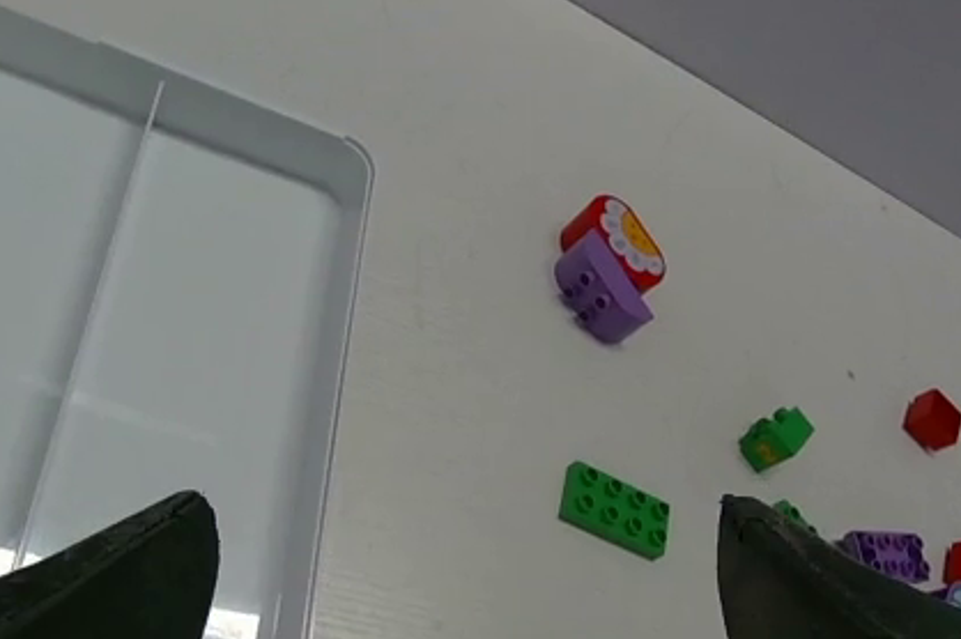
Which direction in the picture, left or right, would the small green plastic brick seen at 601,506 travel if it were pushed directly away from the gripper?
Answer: Right.
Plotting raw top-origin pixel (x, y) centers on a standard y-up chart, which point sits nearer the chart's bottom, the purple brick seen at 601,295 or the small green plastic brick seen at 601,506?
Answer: The purple brick.
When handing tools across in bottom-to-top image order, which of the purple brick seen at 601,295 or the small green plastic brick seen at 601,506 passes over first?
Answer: The small green plastic brick.
